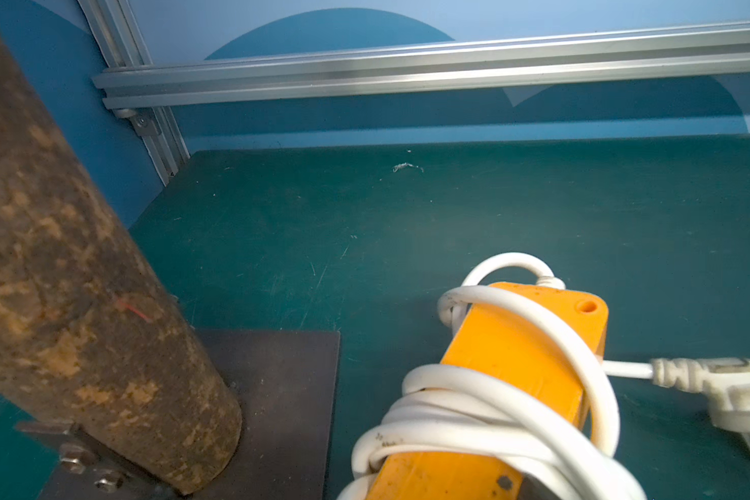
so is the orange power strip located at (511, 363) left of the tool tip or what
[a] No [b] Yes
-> [a] No
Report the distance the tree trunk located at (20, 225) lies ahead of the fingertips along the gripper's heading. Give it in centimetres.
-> 1.1 centimetres
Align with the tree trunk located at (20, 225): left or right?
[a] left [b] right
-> [a] left
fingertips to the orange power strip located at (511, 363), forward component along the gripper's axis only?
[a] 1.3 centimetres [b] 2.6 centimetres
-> [b] 2.6 centimetres
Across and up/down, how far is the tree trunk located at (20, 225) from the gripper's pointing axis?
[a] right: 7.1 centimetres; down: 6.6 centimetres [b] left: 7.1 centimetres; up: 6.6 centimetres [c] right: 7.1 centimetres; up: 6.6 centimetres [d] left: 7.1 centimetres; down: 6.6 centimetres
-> [b] left: 7.1 centimetres; up: 6.6 centimetres
